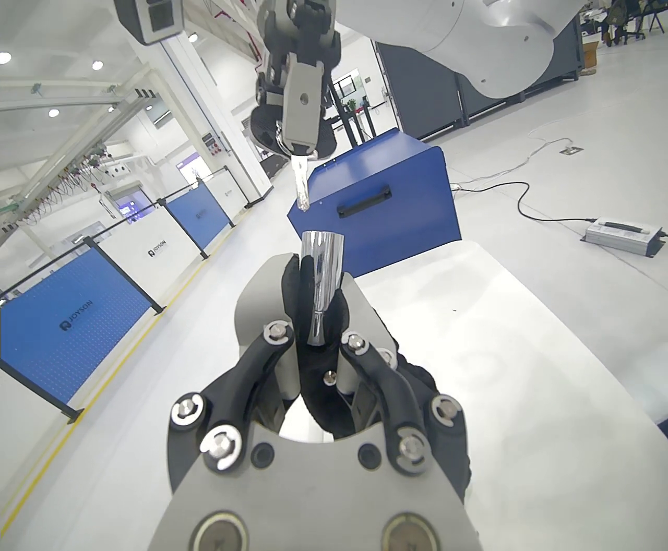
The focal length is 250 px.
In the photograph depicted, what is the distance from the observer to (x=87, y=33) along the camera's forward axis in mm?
3126

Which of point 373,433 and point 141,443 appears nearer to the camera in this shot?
point 373,433

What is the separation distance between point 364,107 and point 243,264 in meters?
3.05

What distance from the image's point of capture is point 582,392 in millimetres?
264

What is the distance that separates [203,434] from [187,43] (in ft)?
20.13

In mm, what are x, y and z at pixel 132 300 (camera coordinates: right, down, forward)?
(-2275, 253, 2964)

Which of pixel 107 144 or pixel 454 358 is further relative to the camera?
pixel 107 144

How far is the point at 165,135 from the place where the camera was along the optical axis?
5.18m

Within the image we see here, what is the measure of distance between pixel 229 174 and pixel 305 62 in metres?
6.83

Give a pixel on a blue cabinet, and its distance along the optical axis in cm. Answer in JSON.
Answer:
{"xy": [380, 208], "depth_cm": 64.4}

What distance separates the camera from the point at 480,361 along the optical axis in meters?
0.35

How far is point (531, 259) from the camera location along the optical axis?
121.8cm

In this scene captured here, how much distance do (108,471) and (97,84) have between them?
5622mm

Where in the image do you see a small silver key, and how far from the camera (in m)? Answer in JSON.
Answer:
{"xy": [301, 184], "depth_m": 0.166}

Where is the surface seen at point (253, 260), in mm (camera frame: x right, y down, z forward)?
(-813, -245, 3091)

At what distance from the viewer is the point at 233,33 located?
529.3 centimetres

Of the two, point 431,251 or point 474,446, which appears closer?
point 474,446

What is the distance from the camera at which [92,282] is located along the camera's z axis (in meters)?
2.60

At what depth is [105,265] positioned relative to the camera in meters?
2.79
